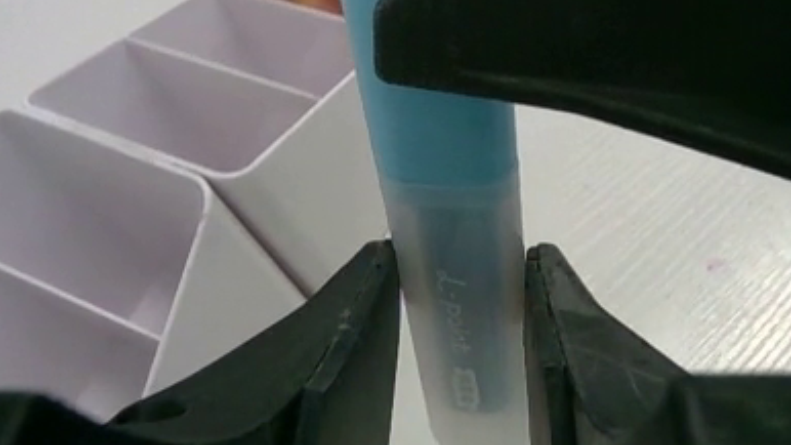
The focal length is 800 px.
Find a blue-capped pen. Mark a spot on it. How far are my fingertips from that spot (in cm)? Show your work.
Where the fingertips would meet: at (459, 258), depth ≈ 14.9 cm
Blue-capped pen: at (441, 148), depth ≈ 12.3 cm
Ahead = object depth − fingertip depth = 12.3 − 14.9 = -2.6 cm
Right of the fingertips ≈ -0.2 cm
Down from the fingertips ≈ -2.0 cm
Distance = √(ahead² + right² + down²) = √((-2.6)² + (-0.2)² + (-2.0)²) = 3.3 cm
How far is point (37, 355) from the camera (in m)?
0.32
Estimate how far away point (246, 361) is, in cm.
9.0
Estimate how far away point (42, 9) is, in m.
0.48
